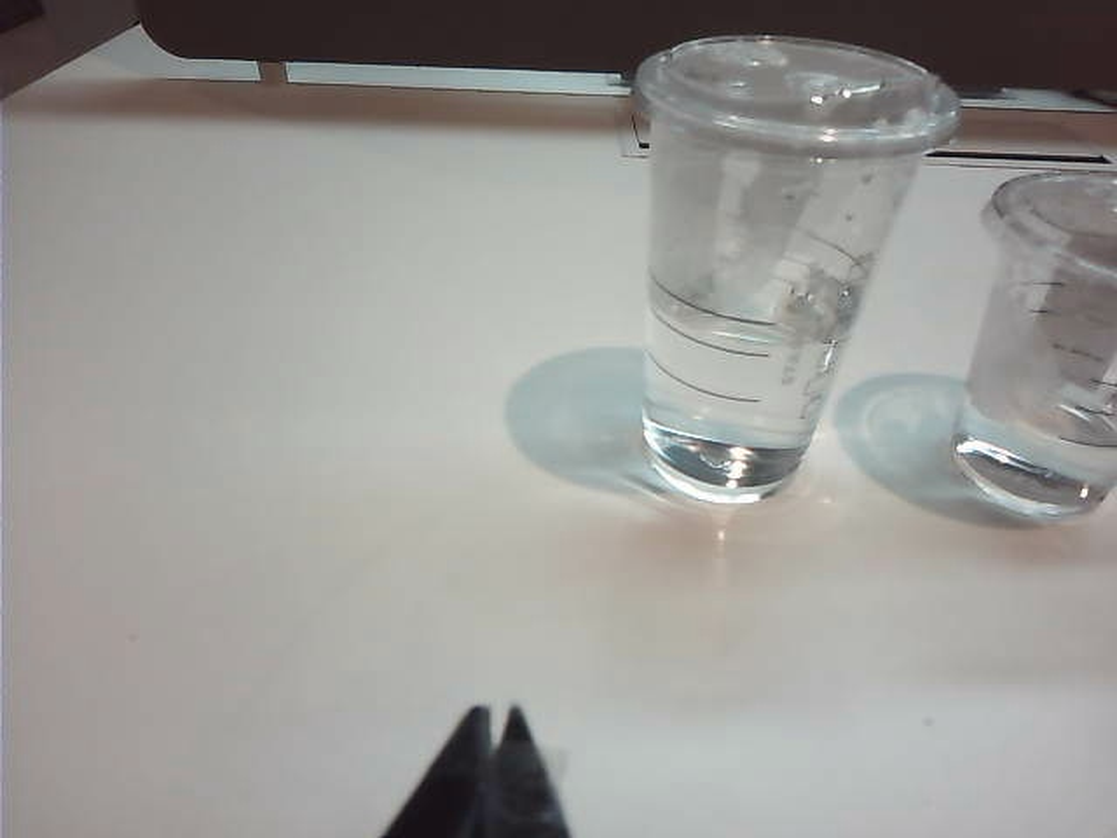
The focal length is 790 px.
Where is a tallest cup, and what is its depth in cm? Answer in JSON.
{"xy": [781, 281], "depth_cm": 24.3}
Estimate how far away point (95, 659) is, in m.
0.24
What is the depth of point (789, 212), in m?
0.23
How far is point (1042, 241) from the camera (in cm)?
25.7
